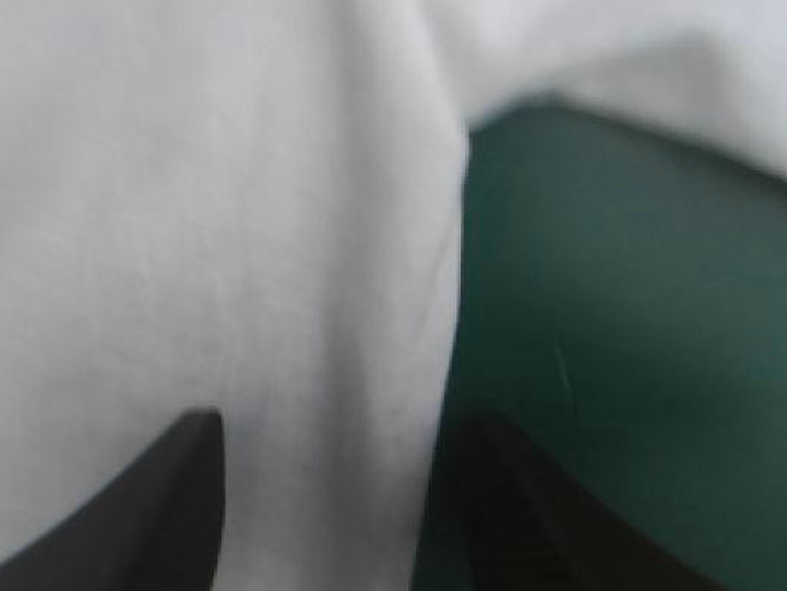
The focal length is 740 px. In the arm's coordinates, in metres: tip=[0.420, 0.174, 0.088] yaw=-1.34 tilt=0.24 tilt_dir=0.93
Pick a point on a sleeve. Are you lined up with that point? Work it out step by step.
Sleeve: at (687, 41)
Where the gripper would land: (350, 453)
Error right in the image ≈ 0.049 m
Error up in the image ≈ 0.069 m
Image right, in the arm's axes = (cos(yaw), sin(yaw)) = (cos(-1.34), sin(-1.34)) = (0.229, -0.973)
Image up, in the arm's axes = (-sin(yaw), cos(yaw)) = (0.973, 0.229)
Move = error right · image right + error up · image up = 0.049 · (0.229, -0.973) + 0.069 · (0.973, 0.229) = (0.078, -0.032) m
Target = tip + move = (0.420, 0.174) + (0.078, -0.032) = (0.498, 0.142) m
Length of the move = √(0.078² + (-0.032)²) = 0.084 m
Lined up (within 0.02 m)? 0.084 ≥ 0.02, so no
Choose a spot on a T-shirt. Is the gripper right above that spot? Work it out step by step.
T-shirt: at (162, 172)
Where the gripper would land: (350, 453)
Error right in the image ≈ -0.032 m
Error up in the image ≈ 0.047 m
Image right, in the arm's axes = (cos(yaw), sin(yaw)) = (cos(-1.34), sin(-1.34)) = (0.229, -0.973)
Image up, in the arm's axes = (-sin(yaw), cos(yaw)) = (0.973, 0.229)
Move = error right · image right + error up · image up = -0.032 · (0.229, -0.973) + 0.047 · (0.973, 0.229) = (0.038, 0.042) m
Target = tip + move = (0.420, 0.174) + (0.038, 0.042) = (0.458, 0.216) m
Length of the move = √(0.038² + 0.042²) = 0.057 m
Lined up (within 0.02 m)? 0.057 ≥ 0.02, so no
